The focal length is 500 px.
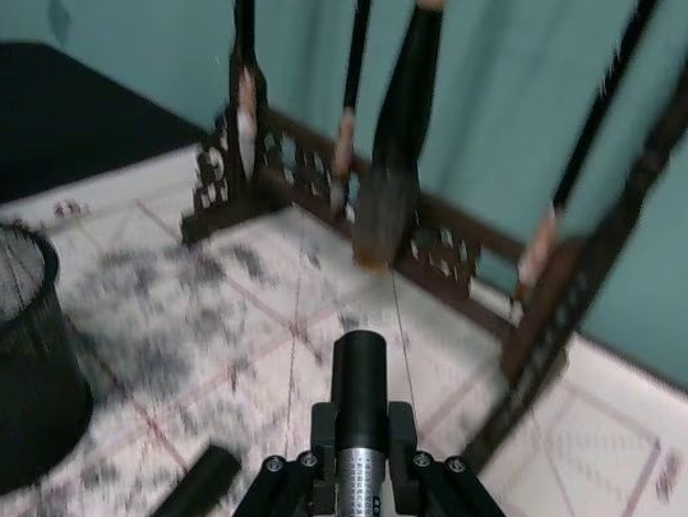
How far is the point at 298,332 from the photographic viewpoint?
0.301 m

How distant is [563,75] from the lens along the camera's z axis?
309 millimetres

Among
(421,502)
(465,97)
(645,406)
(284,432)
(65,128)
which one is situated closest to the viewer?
(421,502)

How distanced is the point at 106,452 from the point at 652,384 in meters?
0.301

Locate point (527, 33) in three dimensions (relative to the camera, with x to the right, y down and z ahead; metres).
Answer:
(0.115, -0.141, 0.312)

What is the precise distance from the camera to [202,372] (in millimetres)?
272

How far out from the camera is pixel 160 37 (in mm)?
536

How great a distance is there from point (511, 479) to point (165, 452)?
16.8cm

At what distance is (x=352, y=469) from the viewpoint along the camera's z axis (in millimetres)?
151

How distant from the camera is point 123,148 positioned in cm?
43.7

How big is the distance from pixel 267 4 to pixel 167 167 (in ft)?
0.545

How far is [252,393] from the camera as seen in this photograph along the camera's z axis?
266 mm

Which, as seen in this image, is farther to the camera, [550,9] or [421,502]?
[550,9]

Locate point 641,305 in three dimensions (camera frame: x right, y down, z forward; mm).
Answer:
(196, 31, 329)

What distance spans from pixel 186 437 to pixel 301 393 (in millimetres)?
62

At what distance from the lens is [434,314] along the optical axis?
0.323 m

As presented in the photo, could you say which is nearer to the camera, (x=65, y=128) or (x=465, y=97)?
(x=465, y=97)

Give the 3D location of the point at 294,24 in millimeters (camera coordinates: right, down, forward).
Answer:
(-42, -198, 423)

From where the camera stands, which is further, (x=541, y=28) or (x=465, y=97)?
(x=465, y=97)

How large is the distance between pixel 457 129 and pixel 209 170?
182 mm

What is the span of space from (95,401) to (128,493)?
0.181 ft

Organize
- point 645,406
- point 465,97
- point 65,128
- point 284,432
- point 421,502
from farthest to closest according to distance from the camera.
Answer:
1. point 65,128
2. point 465,97
3. point 645,406
4. point 284,432
5. point 421,502

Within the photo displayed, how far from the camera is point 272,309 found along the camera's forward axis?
0.312m
